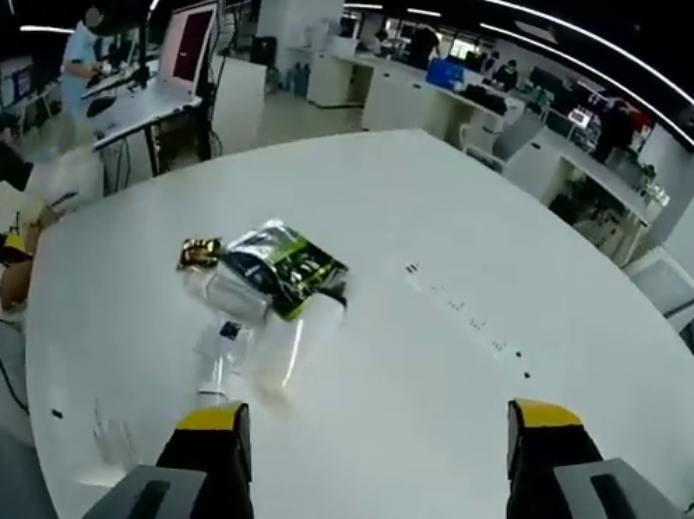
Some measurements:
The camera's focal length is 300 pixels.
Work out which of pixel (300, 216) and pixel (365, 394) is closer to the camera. Pixel (365, 394)
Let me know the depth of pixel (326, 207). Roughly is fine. 20 in
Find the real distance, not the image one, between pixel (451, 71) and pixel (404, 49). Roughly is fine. 100 in
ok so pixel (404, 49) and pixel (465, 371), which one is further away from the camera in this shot Pixel (404, 49)
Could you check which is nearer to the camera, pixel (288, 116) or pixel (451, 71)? Pixel (451, 71)
